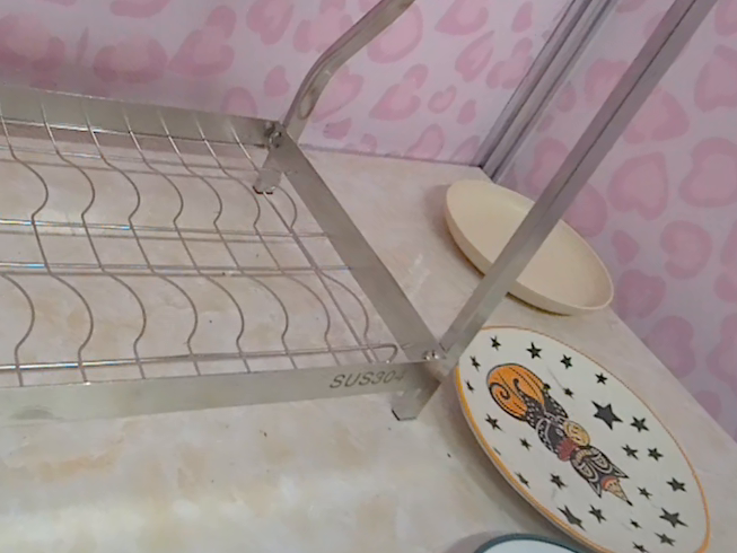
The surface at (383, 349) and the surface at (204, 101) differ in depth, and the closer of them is the surface at (383, 349).
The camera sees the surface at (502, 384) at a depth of 68.6 cm.
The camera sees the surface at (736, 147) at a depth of 90.2 cm.
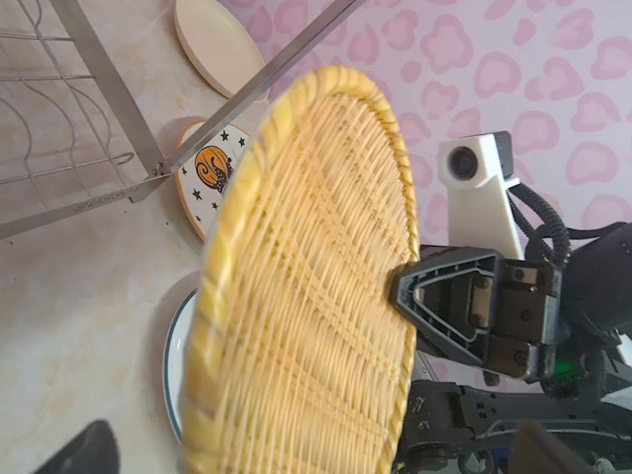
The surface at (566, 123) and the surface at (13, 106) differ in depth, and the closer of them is the surface at (13, 106).
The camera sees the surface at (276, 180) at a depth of 11.3 cm.
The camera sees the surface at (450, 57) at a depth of 68.3 cm.
